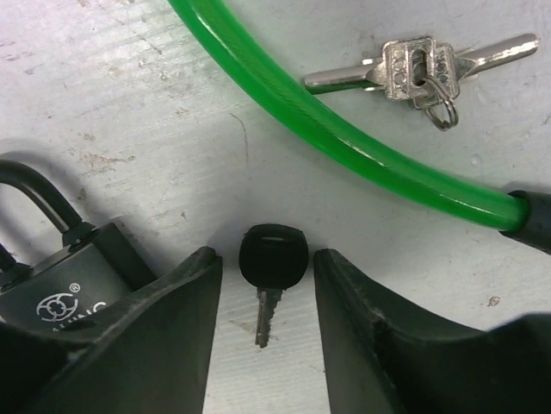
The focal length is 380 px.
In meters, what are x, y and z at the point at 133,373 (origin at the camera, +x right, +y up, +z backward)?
(-0.023, -0.027, -0.060)

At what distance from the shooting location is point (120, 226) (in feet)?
0.477

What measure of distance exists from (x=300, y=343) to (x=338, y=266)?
7.2 cm

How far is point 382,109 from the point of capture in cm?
12.6

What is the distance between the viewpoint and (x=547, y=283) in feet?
0.513

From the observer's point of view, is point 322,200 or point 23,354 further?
point 322,200

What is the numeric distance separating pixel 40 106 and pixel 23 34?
22 millimetres

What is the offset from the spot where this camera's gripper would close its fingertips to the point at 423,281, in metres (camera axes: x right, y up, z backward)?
(0.065, -0.013, -0.006)

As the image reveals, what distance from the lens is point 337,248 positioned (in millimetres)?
149

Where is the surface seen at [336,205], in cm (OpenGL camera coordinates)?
(2.3, 0.1, -14.1)

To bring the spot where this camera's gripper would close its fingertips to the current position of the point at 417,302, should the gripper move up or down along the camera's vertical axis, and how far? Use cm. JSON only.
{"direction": "down", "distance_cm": 2.3}

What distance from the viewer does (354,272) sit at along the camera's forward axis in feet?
0.356

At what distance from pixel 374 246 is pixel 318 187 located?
0.034 meters

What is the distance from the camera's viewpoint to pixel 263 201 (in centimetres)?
14.1

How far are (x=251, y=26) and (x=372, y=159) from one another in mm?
56

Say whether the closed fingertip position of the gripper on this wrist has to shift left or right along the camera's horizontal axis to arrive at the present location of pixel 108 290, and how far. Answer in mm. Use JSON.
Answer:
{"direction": "left", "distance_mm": 54}

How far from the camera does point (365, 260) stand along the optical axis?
5.96 inches

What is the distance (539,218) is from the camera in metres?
0.122

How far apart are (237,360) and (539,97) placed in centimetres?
16.0

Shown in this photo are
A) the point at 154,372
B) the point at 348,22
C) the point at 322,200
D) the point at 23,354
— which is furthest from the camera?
the point at 322,200

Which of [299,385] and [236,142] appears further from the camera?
[299,385]

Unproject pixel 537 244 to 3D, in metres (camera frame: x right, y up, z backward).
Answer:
(0.090, -0.013, -0.127)

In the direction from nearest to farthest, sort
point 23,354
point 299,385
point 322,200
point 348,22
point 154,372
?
point 23,354 < point 154,372 < point 348,22 < point 322,200 < point 299,385

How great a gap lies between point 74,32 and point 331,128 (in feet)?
0.283

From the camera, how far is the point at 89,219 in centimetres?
14.4

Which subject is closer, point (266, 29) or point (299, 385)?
point (266, 29)

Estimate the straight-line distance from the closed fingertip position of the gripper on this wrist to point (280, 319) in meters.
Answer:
0.036
